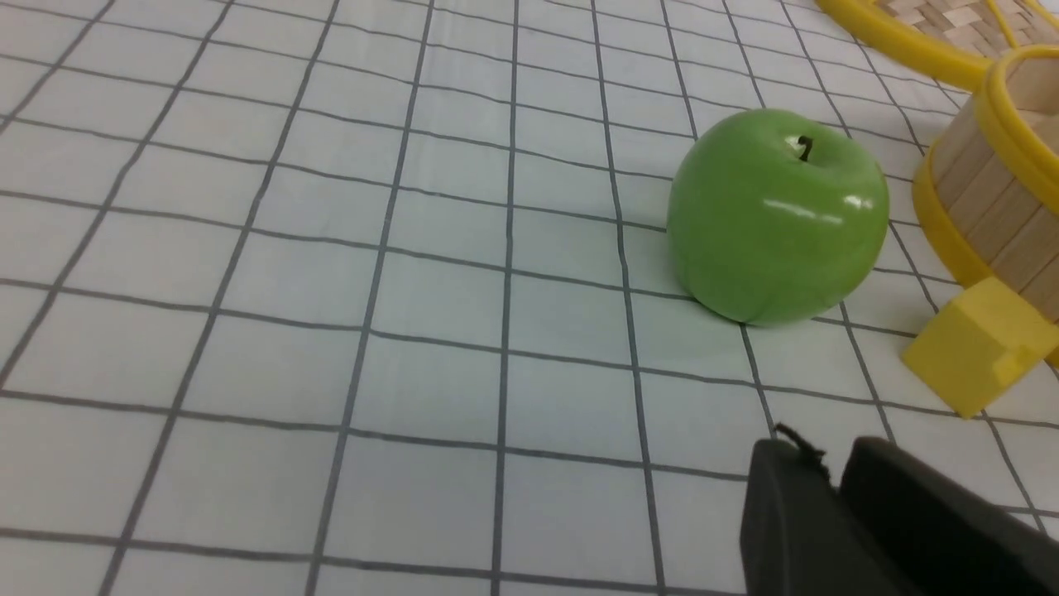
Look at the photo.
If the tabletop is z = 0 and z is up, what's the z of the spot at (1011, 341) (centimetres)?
Its height is 3 centimetres.
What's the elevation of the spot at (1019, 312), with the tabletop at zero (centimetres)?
Its height is 3 centimetres.
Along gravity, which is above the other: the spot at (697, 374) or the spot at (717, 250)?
The spot at (717, 250) is higher.
